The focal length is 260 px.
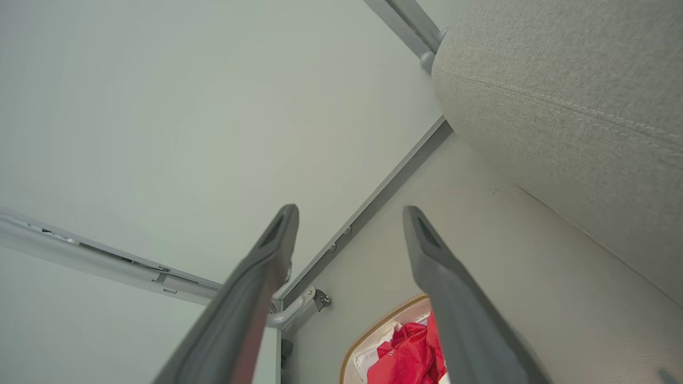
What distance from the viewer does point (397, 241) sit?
2.439ft

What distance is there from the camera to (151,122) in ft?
2.030

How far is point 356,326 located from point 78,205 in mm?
827

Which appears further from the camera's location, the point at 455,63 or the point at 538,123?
the point at 455,63

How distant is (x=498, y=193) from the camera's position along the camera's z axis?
56.7 cm

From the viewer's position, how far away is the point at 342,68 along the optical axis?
0.628 meters

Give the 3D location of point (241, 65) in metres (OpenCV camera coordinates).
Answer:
(-0.227, -0.286, 0.593)

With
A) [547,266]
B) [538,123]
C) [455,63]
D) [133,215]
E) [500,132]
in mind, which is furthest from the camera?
[133,215]

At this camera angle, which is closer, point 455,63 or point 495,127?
point 495,127

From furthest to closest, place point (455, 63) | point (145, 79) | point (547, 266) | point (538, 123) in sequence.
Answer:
point (145, 79) → point (547, 266) → point (455, 63) → point (538, 123)

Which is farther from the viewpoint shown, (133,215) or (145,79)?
(133,215)

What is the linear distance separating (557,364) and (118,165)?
3.224ft

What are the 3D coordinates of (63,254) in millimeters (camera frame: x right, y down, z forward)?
(-730, 168, 651)

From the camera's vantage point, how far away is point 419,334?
439 millimetres

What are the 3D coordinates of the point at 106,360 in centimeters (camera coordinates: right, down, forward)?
(-51.8, 37.5, 54.7)

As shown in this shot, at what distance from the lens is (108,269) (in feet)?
2.311

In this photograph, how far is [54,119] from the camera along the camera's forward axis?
1.854 feet

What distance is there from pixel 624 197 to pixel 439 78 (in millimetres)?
276

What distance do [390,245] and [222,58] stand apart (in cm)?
63.8

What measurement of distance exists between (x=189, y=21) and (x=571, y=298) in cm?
86.3

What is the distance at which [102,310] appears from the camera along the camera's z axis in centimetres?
61.1

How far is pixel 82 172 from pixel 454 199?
94.1 cm

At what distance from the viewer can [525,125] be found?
244 millimetres
